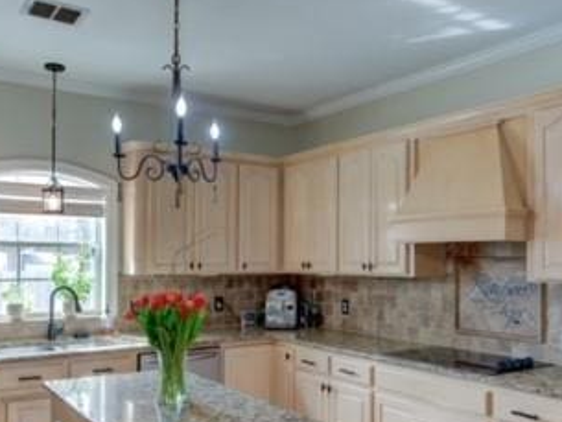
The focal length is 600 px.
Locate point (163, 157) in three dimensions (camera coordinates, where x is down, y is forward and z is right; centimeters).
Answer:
(-38, 434, -86)

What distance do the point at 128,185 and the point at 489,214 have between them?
8.44 feet

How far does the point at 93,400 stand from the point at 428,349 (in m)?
2.31

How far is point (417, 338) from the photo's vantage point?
411 cm

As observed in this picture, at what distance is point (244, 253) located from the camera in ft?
15.7

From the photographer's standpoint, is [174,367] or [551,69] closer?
[174,367]

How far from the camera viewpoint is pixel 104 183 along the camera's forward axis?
4.44 m

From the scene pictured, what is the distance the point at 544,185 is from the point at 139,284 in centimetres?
290

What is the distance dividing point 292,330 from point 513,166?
222cm

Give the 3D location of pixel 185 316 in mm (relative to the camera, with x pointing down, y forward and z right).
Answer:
(390, 2166, -354)

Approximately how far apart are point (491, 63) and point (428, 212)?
3.48 feet

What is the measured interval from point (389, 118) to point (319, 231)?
1.00 metres

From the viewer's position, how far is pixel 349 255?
4.27m

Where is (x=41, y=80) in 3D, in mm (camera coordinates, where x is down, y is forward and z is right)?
(-911, 4241, -1689)

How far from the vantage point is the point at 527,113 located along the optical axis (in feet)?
10.6

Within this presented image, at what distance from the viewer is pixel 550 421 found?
2.68m

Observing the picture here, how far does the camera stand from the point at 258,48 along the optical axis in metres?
3.80

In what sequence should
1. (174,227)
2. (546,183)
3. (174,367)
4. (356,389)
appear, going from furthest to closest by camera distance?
(174,227) > (356,389) > (546,183) > (174,367)

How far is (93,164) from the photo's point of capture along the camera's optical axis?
14.5 feet

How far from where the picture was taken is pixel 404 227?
3721mm

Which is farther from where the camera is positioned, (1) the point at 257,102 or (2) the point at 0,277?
(1) the point at 257,102

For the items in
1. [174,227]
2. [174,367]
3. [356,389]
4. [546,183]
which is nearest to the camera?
[174,367]

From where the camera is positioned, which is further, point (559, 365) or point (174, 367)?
point (559, 365)
